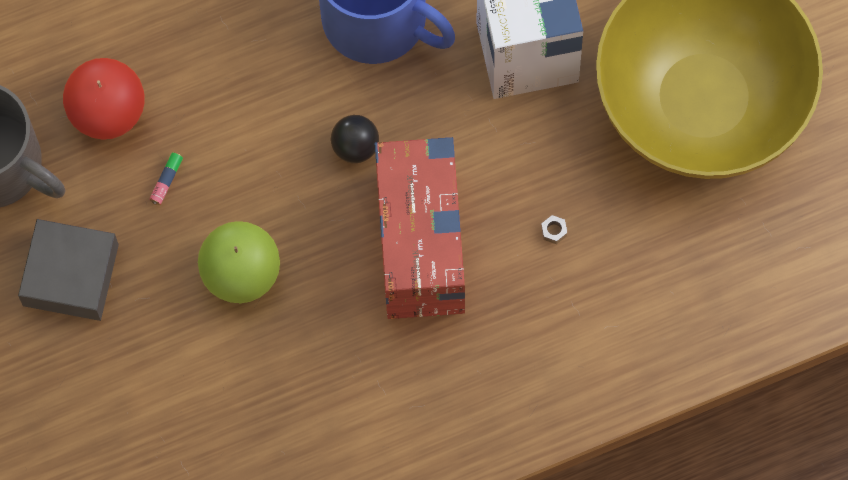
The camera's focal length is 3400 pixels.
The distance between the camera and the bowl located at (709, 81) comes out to 2.8m.
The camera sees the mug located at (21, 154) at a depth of 2.7m.
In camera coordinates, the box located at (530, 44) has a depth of 2.7m.
